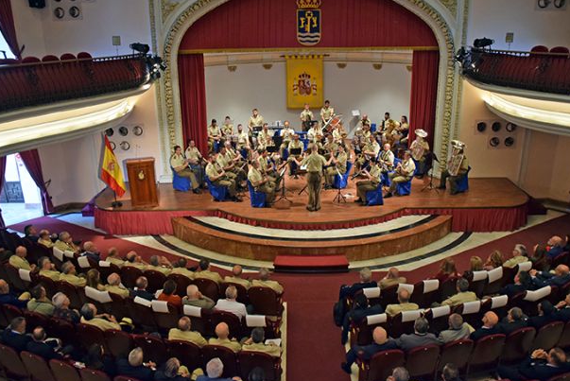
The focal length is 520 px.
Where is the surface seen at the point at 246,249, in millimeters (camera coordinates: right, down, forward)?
(-763, 1152, 10244)

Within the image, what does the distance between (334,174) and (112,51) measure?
6.40 metres

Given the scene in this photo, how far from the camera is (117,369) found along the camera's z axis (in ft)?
17.7

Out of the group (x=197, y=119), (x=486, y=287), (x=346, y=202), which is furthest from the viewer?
(x=197, y=119)

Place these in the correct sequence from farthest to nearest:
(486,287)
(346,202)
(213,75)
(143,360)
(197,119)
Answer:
1. (213,75)
2. (197,119)
3. (346,202)
4. (486,287)
5. (143,360)

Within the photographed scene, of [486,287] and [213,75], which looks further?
[213,75]

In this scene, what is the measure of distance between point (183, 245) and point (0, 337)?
518cm

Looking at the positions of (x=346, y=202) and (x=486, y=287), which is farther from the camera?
(x=346, y=202)

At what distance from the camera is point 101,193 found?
506 inches

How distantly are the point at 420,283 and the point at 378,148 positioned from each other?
596 cm

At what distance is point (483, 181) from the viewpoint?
1321 cm

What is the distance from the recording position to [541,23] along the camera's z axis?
1254 cm

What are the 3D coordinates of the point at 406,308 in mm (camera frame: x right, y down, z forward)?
(1505, 1459, 6464)

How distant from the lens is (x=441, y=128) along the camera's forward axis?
1358 centimetres

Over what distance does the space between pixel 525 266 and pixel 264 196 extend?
556 centimetres

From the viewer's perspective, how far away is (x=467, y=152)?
1349 cm

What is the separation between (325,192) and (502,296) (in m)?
6.33

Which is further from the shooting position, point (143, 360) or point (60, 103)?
point (60, 103)

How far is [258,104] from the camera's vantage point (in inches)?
710

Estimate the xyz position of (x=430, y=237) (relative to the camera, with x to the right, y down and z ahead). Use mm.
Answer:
(3000, 974, 10787)

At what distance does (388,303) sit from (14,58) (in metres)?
10.4

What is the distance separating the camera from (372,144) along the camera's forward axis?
12.6m

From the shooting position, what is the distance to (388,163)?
12.0 meters
